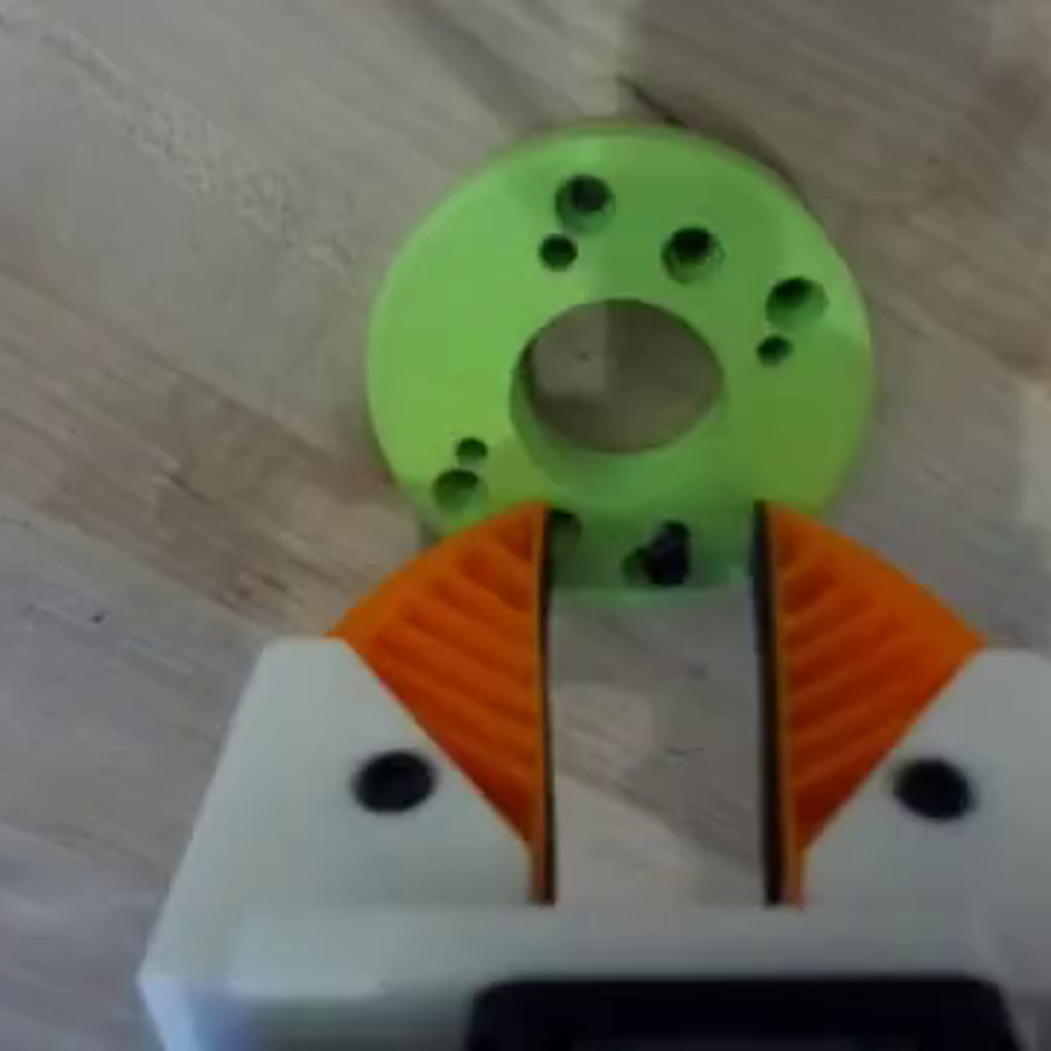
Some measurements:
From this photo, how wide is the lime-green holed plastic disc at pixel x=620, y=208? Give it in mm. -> About 87 mm, judging by the image.
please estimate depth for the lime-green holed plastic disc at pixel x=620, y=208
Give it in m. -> Roughly 0.171 m from the viewpoint.
